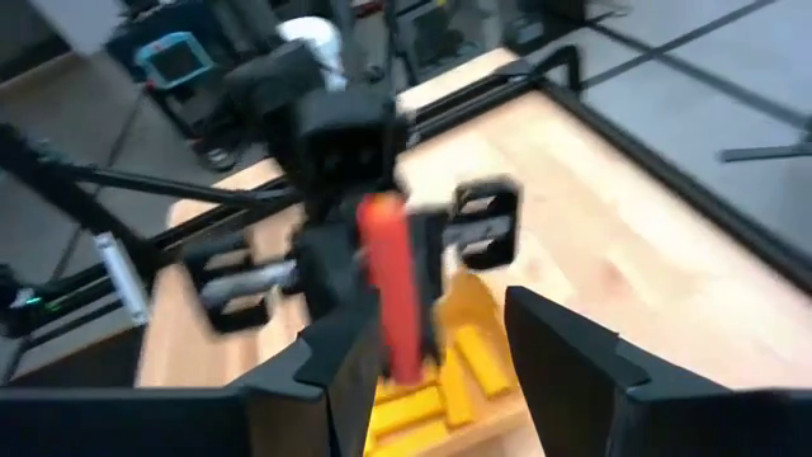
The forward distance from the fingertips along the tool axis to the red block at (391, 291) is 1.7 inches.
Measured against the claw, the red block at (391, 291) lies left.
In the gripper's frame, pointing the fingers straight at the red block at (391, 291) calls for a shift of 0.7 inches left and 0.9 inches down.
